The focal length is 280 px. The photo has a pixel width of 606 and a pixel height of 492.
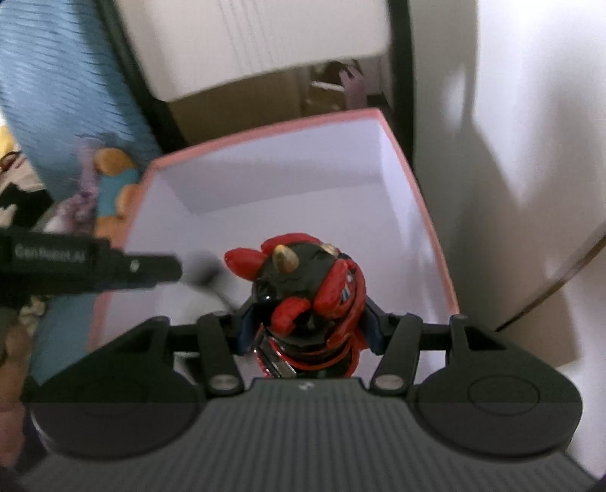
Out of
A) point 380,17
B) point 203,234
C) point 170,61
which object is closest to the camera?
point 380,17

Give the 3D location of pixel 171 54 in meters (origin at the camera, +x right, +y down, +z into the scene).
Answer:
(-0.159, -0.210, 0.255)

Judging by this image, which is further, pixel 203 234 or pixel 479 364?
pixel 203 234

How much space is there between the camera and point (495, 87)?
24.9 cm

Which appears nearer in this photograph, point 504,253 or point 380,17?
point 380,17

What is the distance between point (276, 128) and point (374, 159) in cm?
13.5

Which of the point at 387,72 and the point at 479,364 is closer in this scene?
the point at 479,364

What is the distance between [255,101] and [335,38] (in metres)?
0.53

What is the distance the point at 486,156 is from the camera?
314mm

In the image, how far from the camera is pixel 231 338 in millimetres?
87

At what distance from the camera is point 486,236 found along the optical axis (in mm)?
338

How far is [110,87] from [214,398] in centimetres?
37.0

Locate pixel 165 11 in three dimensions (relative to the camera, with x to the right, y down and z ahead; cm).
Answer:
(-15.9, -24.8, 21.1)

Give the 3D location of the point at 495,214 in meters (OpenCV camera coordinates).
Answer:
(0.244, -0.023, 0.306)

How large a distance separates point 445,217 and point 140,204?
1.756 ft

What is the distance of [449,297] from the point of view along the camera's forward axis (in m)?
0.16

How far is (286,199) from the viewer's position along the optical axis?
0.40m

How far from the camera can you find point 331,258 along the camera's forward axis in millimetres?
113

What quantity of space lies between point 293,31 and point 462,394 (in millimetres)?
323

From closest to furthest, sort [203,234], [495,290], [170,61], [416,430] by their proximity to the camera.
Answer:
[416,430]
[170,61]
[495,290]
[203,234]

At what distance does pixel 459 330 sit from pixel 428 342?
12 mm

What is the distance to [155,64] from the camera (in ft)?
0.86

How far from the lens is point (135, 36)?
22.8 cm
